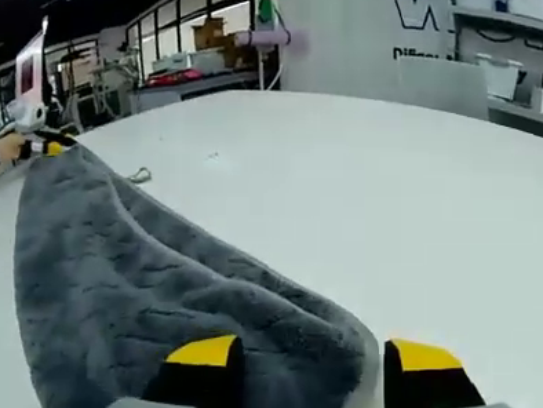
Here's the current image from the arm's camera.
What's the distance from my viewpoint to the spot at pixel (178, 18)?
Roughly 458.4 centimeters from the viewpoint.
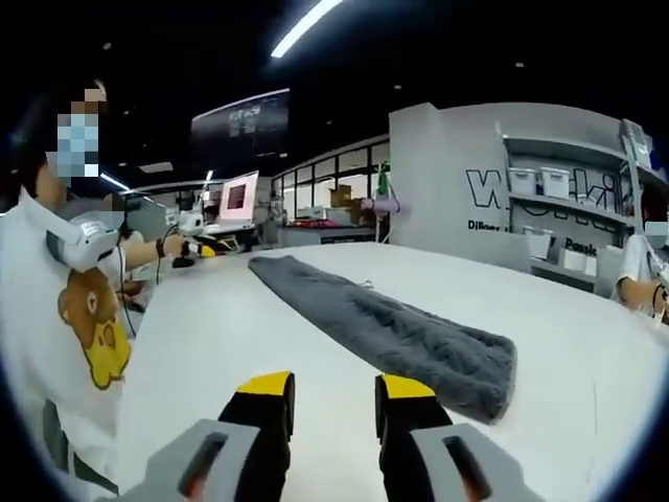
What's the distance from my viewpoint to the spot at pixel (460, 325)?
Roughly 30.6 centimeters from the viewpoint.
